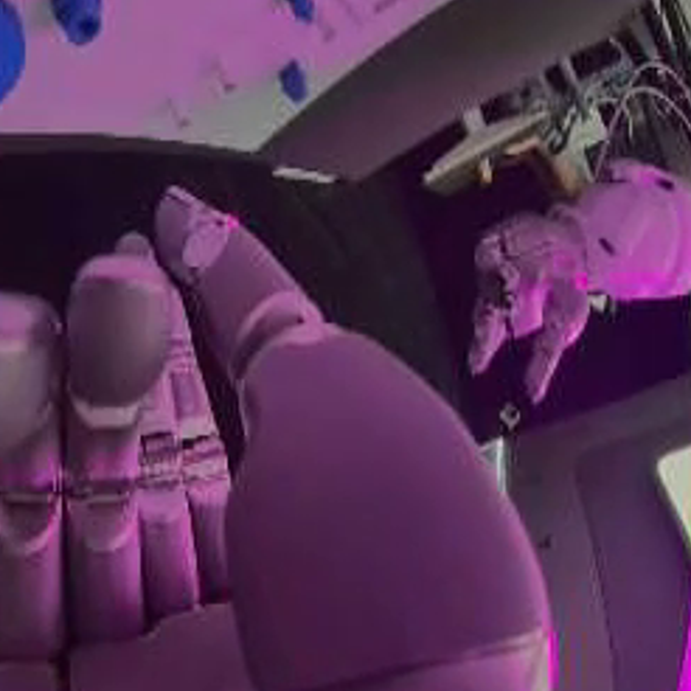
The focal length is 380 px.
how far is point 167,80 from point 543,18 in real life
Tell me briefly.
roughly 17.2 inches
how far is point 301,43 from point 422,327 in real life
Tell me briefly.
roughly 78.3 inches
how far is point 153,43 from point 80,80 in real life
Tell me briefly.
roughly 1.8 inches
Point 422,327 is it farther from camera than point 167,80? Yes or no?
Yes
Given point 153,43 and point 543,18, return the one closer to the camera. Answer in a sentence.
Point 153,43 is closer to the camera.
